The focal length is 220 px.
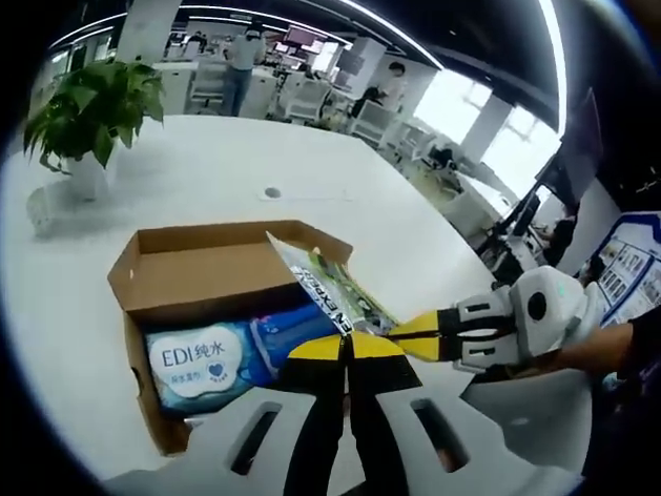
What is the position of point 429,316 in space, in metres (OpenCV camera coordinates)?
(0.087, 0.062, 0.179)

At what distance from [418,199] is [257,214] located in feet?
2.233

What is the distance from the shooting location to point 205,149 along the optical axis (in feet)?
1.792

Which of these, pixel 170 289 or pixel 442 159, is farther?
pixel 442 159

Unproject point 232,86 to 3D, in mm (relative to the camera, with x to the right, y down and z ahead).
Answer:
(-1225, -1938, 2004)

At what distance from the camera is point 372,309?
0.181 metres

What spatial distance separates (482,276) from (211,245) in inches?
31.69

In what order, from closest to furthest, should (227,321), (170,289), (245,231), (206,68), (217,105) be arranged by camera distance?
(170,289) → (227,321) → (245,231) → (206,68) → (217,105)

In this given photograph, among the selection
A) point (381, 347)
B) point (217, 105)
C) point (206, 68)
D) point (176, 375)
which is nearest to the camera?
point (381, 347)

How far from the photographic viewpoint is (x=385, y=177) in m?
0.891

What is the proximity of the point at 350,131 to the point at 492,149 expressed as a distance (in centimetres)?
343.1

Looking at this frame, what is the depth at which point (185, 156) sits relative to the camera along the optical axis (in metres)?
0.491

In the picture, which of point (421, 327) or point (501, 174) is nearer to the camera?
point (421, 327)

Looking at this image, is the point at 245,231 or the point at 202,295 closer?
the point at 202,295

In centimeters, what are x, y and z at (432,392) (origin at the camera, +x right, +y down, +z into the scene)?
(3.1, 4.5, 5.3)

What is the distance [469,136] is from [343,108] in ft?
9.642

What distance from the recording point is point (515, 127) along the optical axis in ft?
9.901

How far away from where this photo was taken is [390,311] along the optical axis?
409mm

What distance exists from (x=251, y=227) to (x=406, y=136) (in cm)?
429.9

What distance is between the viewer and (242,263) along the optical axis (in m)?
0.308

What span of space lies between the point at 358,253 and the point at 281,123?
778 millimetres

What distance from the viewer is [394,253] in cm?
54.2

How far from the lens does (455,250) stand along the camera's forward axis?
0.689 metres
